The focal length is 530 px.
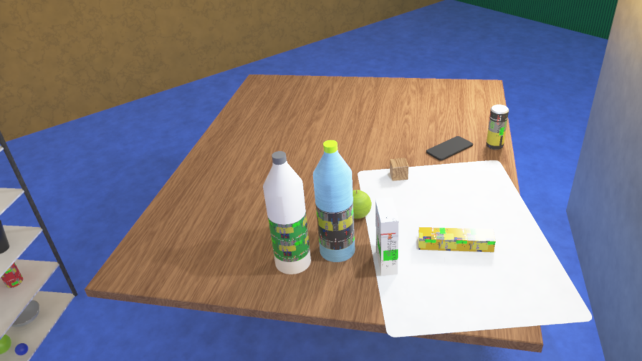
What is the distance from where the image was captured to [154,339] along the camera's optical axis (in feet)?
6.305

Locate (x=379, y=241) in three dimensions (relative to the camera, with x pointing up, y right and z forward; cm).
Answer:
(-14.1, 13.4, 121.6)

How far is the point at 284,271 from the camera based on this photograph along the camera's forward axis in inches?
50.04

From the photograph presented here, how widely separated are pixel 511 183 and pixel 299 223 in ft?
2.223

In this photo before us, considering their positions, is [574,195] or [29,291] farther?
[574,195]

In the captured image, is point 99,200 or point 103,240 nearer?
point 103,240

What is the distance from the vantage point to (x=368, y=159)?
166.2 centimetres

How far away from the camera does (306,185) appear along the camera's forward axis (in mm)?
1567

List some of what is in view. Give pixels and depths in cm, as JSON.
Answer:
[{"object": "box", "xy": [456, 239], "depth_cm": 127.5}, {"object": "cube", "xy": [399, 169], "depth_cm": 153.3}, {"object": "can", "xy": [497, 127], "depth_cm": 160.6}, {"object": "phone", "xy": [449, 148], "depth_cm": 166.6}]

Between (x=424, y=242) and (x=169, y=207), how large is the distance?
0.733 meters

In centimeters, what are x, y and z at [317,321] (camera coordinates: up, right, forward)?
(-31.2, -0.7, 116.6)

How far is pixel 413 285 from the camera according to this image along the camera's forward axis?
1.212 m

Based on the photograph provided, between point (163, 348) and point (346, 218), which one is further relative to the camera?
point (163, 348)

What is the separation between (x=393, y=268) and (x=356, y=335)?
0.730 m

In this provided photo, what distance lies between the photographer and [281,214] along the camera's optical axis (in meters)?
1.165

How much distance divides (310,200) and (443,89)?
2.738 feet

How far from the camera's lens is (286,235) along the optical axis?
3.934 feet

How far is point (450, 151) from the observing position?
1.652m
